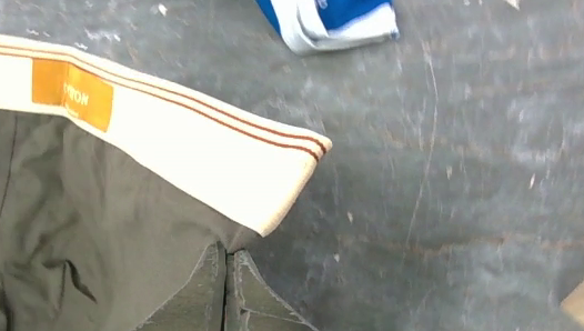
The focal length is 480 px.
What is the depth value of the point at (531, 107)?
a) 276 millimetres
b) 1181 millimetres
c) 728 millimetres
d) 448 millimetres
a
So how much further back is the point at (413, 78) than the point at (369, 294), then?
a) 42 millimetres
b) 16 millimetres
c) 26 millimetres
a
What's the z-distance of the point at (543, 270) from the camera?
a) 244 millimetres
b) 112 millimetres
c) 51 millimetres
a
